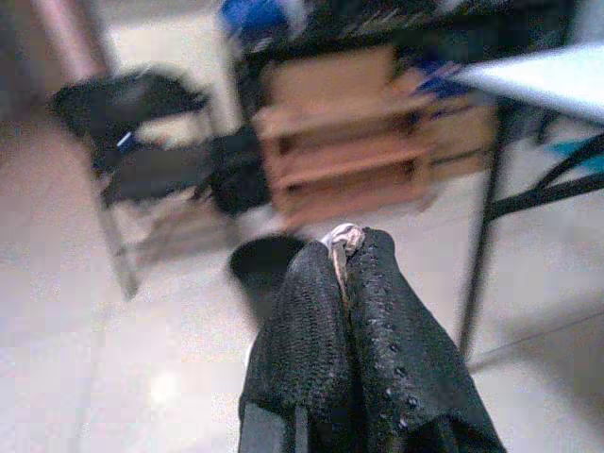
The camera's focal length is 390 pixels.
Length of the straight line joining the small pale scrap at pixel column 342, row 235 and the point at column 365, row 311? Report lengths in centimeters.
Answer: 2.8 cm.
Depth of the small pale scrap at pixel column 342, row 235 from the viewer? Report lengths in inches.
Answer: 3.6 in.
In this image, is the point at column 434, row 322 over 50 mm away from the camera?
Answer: Yep.
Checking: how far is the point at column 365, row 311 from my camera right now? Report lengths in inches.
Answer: 2.6 in.
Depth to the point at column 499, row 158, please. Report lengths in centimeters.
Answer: 64.4 cm.
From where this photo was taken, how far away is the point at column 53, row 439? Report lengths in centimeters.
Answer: 88.7 cm.
